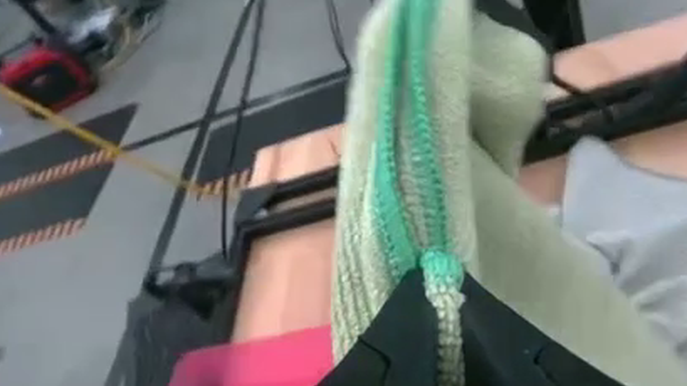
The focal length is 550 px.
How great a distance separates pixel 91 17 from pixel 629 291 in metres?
4.393

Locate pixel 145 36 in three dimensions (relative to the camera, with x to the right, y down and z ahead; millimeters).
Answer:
(-1429, -1139, 4096)

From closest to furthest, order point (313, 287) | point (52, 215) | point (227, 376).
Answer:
1. point (227, 376)
2. point (313, 287)
3. point (52, 215)

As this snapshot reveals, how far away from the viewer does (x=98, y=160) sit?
120.94 inches

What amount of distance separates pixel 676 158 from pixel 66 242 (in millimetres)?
2694

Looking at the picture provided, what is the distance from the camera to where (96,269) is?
7.847ft

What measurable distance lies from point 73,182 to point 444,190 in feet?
10.712

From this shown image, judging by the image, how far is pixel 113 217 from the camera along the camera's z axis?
2.616 meters

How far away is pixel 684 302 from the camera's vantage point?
40.4 cm

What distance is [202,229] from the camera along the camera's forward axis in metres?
2.246

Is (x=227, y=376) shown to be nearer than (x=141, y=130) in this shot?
Yes

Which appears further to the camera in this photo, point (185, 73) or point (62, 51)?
point (62, 51)

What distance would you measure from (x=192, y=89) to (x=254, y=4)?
0.806 metres

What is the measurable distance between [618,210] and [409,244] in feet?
1.437

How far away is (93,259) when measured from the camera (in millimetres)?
2454

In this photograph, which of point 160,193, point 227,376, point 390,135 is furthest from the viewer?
point 160,193

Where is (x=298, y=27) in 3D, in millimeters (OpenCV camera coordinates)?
(-245, -916, 3068)

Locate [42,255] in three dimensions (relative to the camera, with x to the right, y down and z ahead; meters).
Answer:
(-1.405, 0.298, 2.656)

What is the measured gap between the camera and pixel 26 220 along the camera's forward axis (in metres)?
2.962

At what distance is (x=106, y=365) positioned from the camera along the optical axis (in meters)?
1.963

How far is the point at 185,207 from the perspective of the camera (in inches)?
94.78

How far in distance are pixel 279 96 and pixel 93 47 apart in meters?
2.098

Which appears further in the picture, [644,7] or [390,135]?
[644,7]
